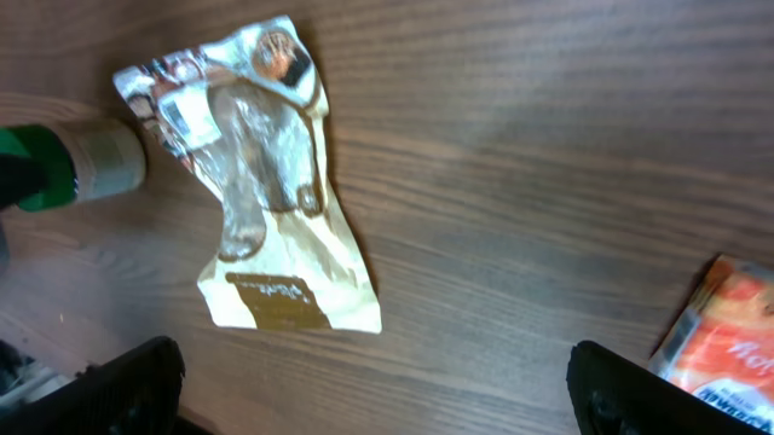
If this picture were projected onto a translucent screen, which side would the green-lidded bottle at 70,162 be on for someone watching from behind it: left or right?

Right

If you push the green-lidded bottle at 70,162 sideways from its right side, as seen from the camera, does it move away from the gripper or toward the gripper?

Away from the gripper

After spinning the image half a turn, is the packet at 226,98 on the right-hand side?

Yes

